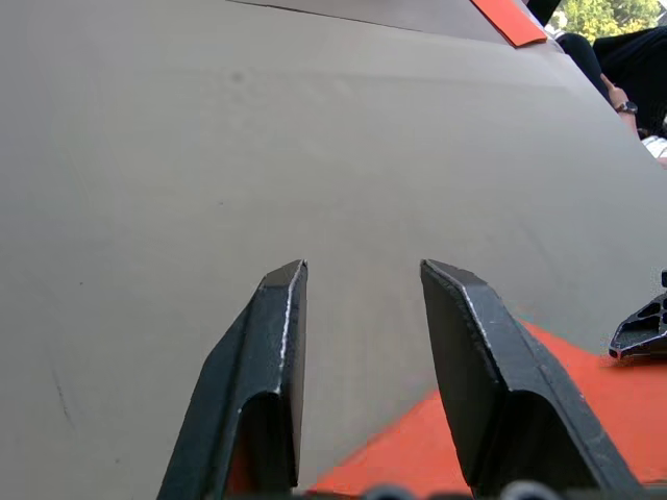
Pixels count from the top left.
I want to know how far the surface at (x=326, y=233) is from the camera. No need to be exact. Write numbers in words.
Seven inches.
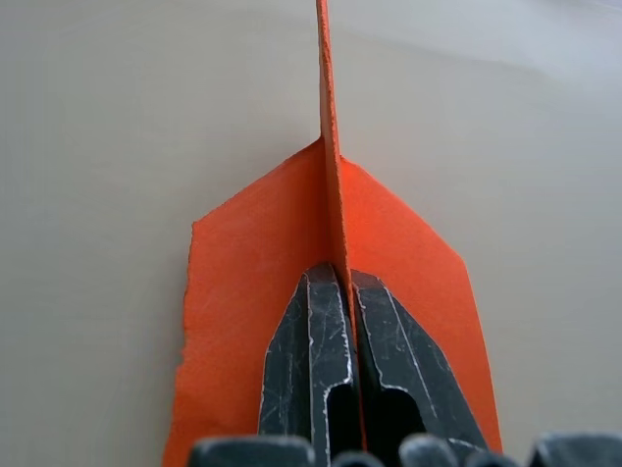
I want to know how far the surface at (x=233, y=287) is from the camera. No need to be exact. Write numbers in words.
Five inches.
